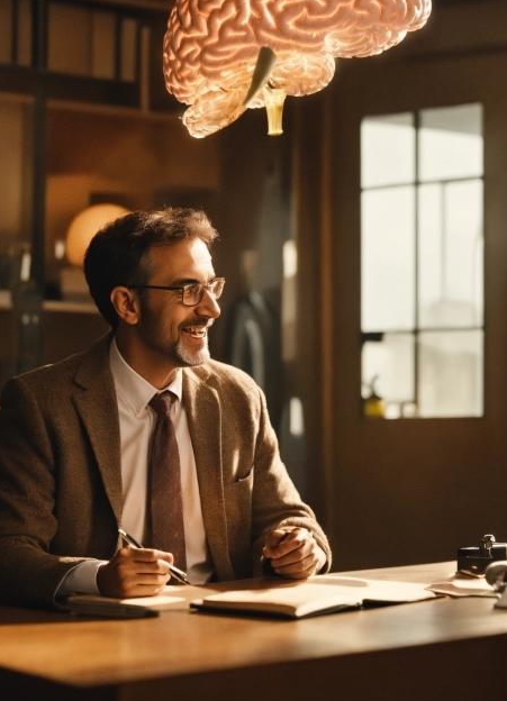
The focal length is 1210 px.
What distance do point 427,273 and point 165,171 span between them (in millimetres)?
1109

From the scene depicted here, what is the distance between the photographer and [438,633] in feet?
4.99

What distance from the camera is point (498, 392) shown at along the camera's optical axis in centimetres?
414

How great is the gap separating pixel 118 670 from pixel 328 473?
3284mm

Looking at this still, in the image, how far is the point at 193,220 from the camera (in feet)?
8.31

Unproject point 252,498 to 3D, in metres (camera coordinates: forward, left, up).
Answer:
(2.46, 0.00, -0.30)

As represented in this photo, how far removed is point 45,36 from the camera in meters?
4.50

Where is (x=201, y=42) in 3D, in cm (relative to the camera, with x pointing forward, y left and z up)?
(194, 8, 50)

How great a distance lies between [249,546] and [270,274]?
243 cm

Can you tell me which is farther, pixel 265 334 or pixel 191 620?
pixel 265 334

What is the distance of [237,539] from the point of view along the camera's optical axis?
7.79 feet

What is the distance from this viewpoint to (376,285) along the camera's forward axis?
4552 millimetres

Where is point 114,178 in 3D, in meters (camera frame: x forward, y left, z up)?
(4.68, 0.54, 0.67)

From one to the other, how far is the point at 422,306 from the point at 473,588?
2534mm

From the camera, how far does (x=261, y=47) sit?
1885 millimetres

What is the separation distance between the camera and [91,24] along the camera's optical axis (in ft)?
15.1

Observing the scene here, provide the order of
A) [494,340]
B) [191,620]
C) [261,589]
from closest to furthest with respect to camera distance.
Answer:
[191,620]
[261,589]
[494,340]

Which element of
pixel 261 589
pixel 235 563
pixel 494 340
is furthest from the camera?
pixel 494 340

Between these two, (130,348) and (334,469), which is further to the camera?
(334,469)

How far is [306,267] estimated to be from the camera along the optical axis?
470 cm

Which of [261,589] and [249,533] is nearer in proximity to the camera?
[261,589]

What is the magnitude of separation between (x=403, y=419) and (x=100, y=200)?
4.71 ft

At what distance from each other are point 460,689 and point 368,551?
296 centimetres
